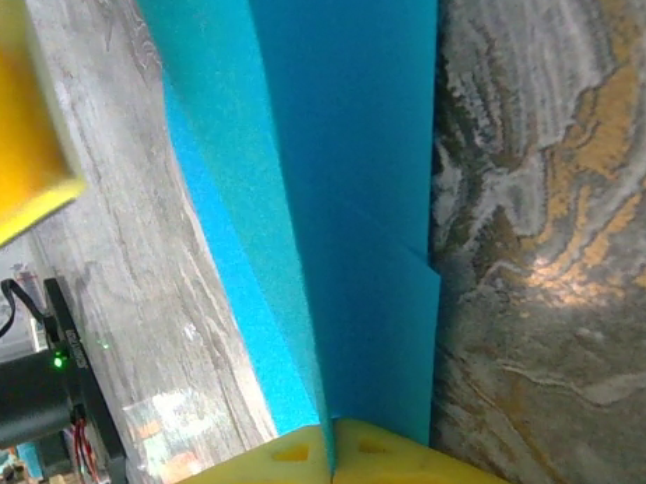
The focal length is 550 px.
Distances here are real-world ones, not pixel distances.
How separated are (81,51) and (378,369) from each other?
0.643 ft

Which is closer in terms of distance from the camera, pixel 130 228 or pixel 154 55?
pixel 154 55

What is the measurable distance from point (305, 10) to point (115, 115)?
141 mm

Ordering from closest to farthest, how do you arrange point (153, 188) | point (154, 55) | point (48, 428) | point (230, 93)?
point (230, 93) → point (154, 55) → point (153, 188) → point (48, 428)

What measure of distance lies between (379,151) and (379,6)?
1.8cm

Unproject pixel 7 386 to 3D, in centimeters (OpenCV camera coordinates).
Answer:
(-22.5, 10.3, 38.9)

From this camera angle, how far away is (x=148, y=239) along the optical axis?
0.191 meters

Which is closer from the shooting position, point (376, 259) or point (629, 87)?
point (629, 87)

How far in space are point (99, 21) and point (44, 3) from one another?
10.4 cm

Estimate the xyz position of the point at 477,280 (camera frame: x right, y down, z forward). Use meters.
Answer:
(0.019, 0.005, 0.067)

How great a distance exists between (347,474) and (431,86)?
0.051 meters

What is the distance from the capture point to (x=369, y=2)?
2.62 inches

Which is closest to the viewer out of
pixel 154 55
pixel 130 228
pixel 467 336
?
pixel 467 336

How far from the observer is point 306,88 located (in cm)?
7.8

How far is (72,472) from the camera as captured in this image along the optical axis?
0.722 m

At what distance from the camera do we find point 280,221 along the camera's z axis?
93 mm

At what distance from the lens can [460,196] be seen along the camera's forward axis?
0.218 ft

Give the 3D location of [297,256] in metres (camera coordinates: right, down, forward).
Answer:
(-0.004, 0.002, 0.088)

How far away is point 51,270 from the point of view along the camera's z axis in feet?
1.599

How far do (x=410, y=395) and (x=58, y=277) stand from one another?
44.9 cm

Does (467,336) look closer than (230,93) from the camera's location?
Yes

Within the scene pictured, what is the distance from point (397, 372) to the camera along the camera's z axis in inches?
3.11

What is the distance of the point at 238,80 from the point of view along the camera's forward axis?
0.319 feet
